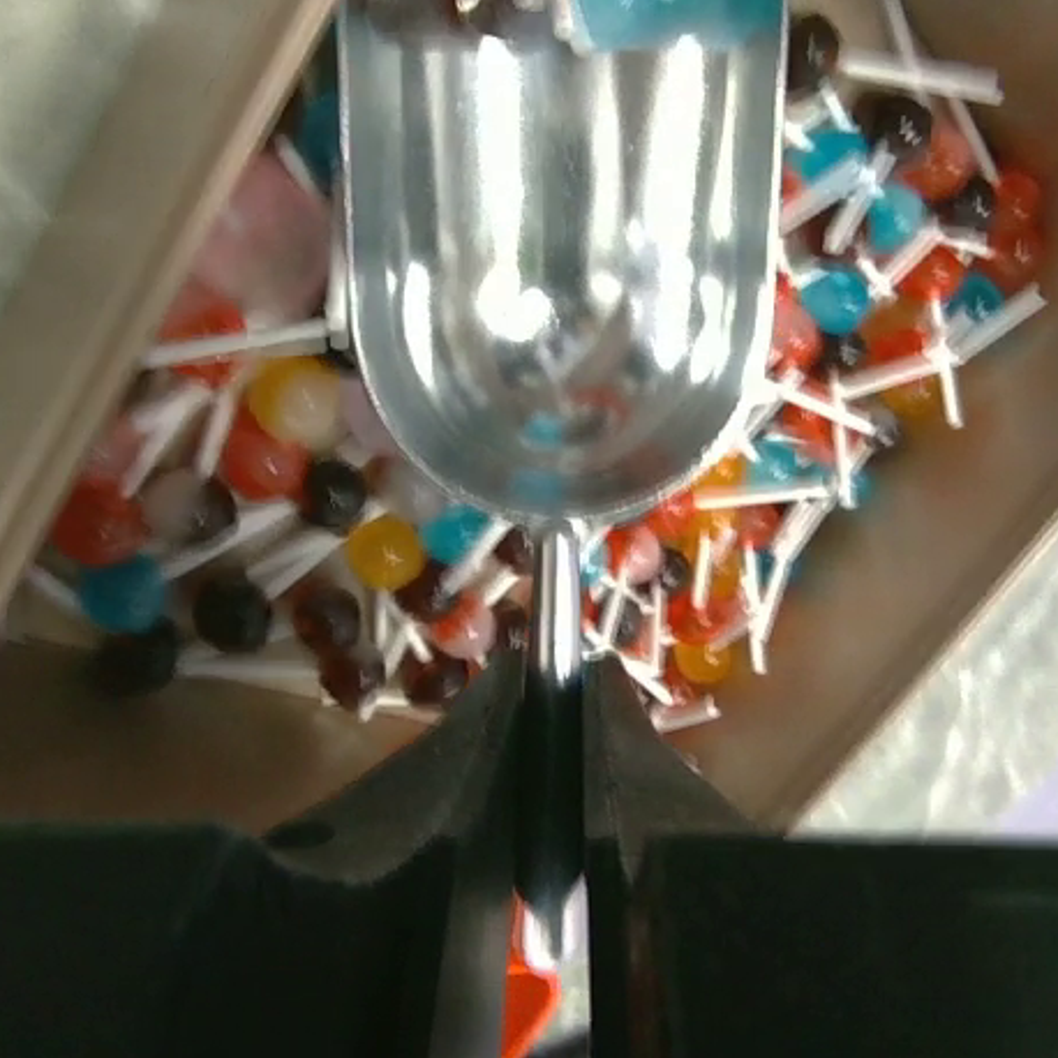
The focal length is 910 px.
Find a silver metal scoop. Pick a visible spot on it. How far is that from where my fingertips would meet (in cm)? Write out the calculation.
Where the fingertips would meet: pixel (547, 649), depth ≈ 14.9 cm
Silver metal scoop: pixel (564, 215), depth ≈ 12.2 cm
Ahead = object depth - fingertip depth = 12.2 - 14.9 = -2.7 cm
Right of the fingertips ≈ 0.3 cm
Down from the fingertips ≈ -6.1 cm
Straight-line distance = √(ahead² + right² + down²) = √((-2.7)² + 0.3² + (-6.1)²) = 6.7 cm
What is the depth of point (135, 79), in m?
0.123
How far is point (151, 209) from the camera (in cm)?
10.1
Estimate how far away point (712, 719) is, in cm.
24.8
